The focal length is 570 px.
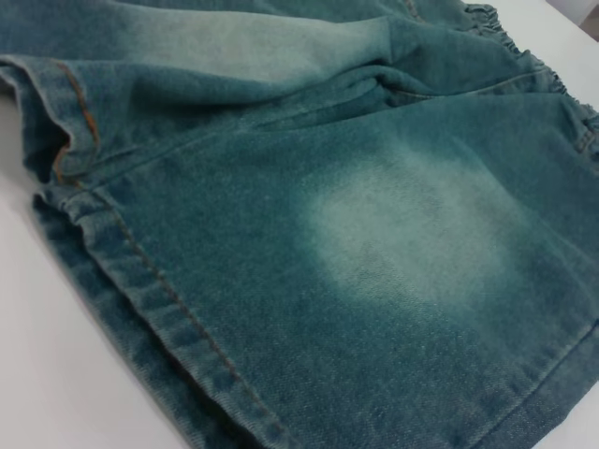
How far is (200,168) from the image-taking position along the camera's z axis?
255 mm

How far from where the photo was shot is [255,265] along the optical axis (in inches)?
9.28

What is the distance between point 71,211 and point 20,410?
0.07 m

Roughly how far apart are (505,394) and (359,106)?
185 millimetres

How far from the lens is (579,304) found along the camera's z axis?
0.33m

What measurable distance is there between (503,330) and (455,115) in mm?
172

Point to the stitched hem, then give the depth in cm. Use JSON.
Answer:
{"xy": [141, 310], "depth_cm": 19.9}

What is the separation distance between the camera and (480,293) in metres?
0.29

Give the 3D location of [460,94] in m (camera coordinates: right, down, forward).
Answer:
(0.121, -0.097, 0.418)

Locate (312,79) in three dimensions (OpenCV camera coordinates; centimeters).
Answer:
(1.1, -8.6, 33.0)

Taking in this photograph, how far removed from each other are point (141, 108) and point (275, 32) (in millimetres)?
120

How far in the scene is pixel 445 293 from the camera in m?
0.28

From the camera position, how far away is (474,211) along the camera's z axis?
34.1 centimetres

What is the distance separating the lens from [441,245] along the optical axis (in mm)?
305

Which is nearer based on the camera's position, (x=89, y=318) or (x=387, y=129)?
(x=89, y=318)

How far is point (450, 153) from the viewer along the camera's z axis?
1.211 feet

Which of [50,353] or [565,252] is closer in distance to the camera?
[50,353]

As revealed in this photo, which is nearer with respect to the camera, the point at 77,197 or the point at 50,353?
the point at 50,353
